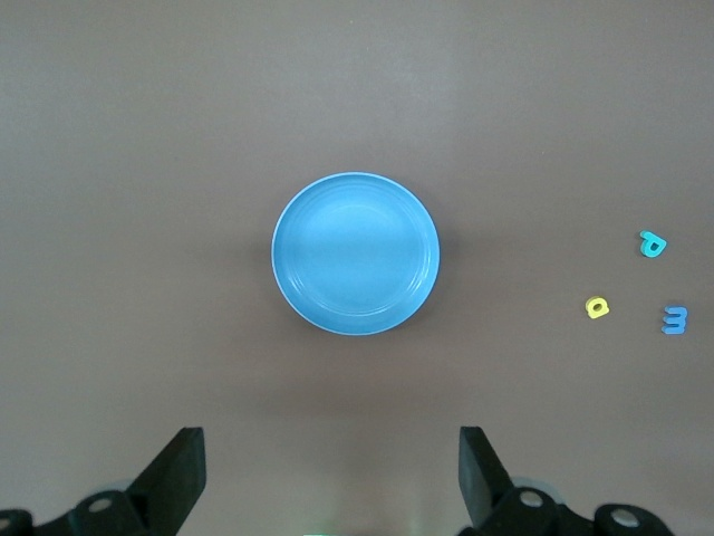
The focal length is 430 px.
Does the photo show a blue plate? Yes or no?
yes
